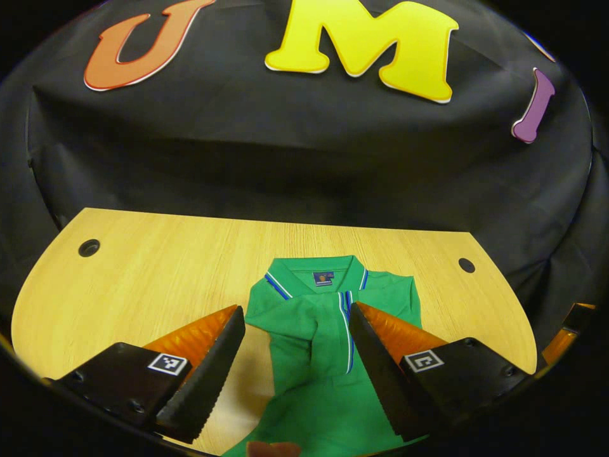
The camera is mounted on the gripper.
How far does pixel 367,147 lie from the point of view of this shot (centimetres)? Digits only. 28.7
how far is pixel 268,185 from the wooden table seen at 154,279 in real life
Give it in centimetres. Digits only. 25.2
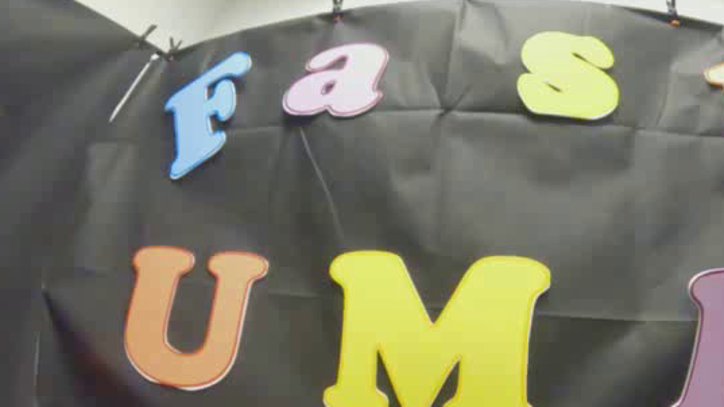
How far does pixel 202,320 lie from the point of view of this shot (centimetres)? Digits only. 74.8
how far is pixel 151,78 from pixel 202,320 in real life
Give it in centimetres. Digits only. 93.6
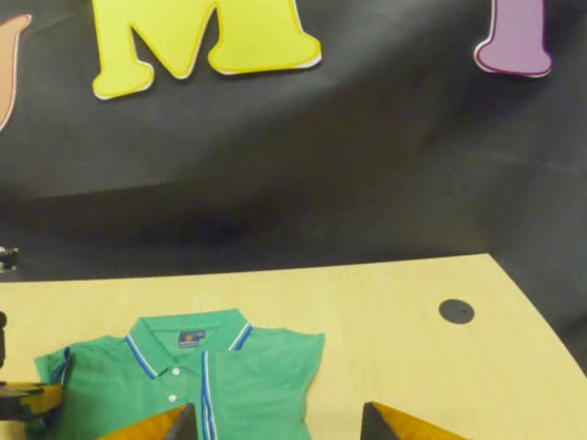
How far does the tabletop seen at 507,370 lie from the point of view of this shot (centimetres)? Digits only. 30.9
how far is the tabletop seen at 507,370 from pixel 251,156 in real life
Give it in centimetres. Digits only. 47.3
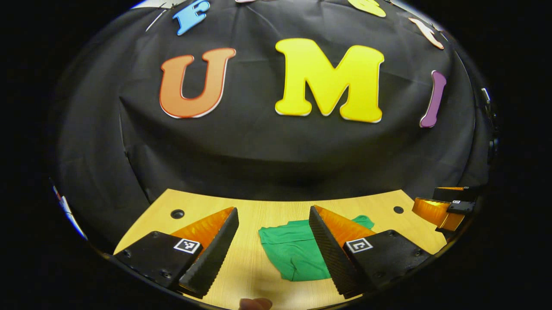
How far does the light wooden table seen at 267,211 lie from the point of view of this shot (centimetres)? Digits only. 41.0
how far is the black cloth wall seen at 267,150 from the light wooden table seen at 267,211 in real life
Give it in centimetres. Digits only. 22.0
